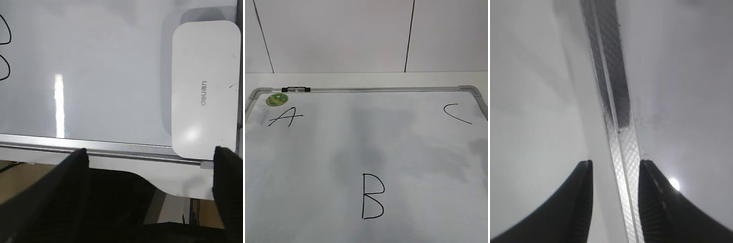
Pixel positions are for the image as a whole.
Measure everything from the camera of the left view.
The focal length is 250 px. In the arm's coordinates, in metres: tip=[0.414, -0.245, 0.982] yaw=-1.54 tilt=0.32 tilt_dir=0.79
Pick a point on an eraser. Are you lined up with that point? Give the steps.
Eraser: pixel (205, 86)
Spot straight below the gripper: (175, 113)
Offset right in the image: about 0.028 m
Offset up in the image: about 0.027 m
Image right, in the arm's axes = (cos(yaw), sin(yaw)) = (cos(-1.54), sin(-1.54)) = (0.031, -1.000)
Image up, in the arm's axes = (-sin(yaw), cos(yaw)) = (1.000, 0.031)
Move = offset right * image right + offset up * image up = 0.028 * (0.031, -1.000) + 0.027 * (1.000, 0.031) = (0.028, -0.027) m
Target = tip + move = (0.414, -0.245) + (0.028, -0.027) = (0.442, -0.272) m
Length of the move = sqrt(0.028^2 + (-0.027)^2) = 0.039 m
Lined up (within 0.02 m)? 0.039 >= 0.02, so no
